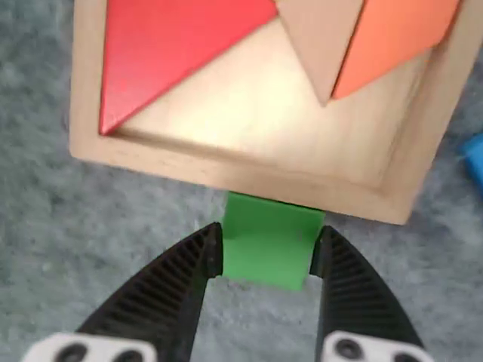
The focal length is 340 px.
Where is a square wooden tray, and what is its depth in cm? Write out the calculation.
Pixel: (244, 127)
Edges: (71, 111), (452, 111)
Size in the image = 452 - 71 = 381 px
True size ≈ 12.9 cm
Depth = focal length · true size / size in the image = 340 · 12.9 / 381 = 11.5 cm
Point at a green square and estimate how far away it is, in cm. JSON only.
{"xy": [269, 235], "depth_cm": 12.9}
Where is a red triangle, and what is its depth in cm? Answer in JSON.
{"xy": [160, 41], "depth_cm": 11.3}
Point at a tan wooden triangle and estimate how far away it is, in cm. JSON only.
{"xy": [319, 26], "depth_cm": 10.9}
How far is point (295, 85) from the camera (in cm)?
11.9
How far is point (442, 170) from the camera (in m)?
0.129
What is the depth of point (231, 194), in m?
0.125
